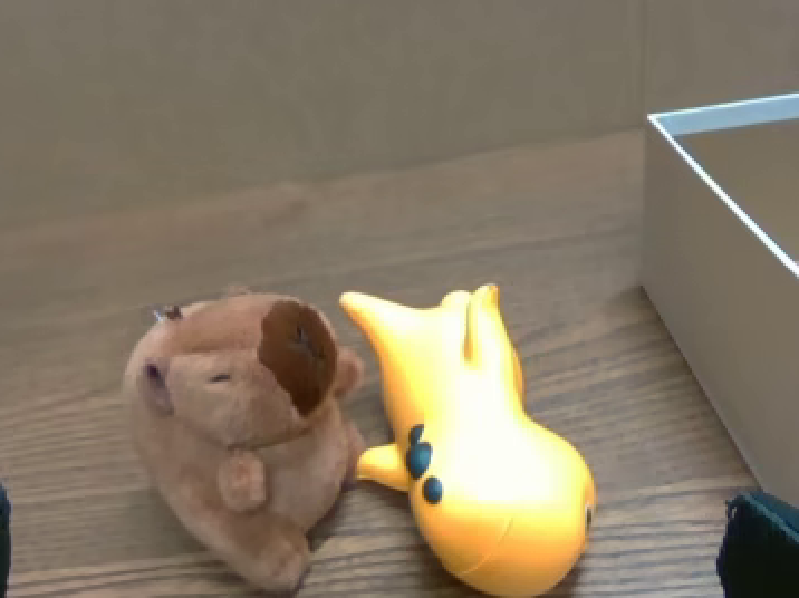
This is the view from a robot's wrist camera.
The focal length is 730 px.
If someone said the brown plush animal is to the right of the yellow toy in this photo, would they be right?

no

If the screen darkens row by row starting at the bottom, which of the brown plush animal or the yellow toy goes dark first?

the yellow toy

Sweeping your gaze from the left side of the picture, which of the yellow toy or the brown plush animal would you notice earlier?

the brown plush animal

